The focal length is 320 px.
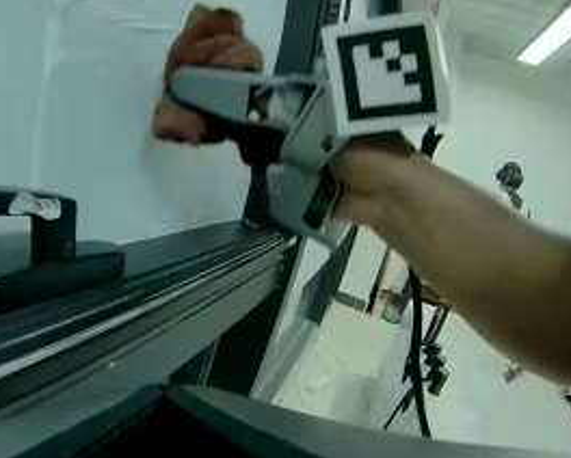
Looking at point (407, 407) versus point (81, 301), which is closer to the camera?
point (81, 301)

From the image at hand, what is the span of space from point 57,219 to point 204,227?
281mm

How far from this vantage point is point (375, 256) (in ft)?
10.510

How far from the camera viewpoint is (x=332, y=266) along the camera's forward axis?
97.08 inches

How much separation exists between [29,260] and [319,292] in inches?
94.64

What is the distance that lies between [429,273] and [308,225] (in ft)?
0.307

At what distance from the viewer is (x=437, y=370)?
1102mm

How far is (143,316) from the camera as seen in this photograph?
0.211 m

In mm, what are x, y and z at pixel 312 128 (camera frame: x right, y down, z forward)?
(18, -62, 206)

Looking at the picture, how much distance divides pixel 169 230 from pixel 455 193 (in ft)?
0.897

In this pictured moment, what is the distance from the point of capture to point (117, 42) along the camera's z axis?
8.09 inches

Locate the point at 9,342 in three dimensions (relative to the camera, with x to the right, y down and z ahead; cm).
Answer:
(-12.8, 5.8, 11.4)

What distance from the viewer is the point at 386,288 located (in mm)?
3308

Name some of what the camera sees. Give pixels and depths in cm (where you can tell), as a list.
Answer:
- black window handle (50,236)
- cloth (213,48): 23.2 cm

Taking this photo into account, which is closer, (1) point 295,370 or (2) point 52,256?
(2) point 52,256

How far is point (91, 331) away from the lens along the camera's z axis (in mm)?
160

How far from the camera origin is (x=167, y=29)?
0.256 meters

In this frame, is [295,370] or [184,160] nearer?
[184,160]
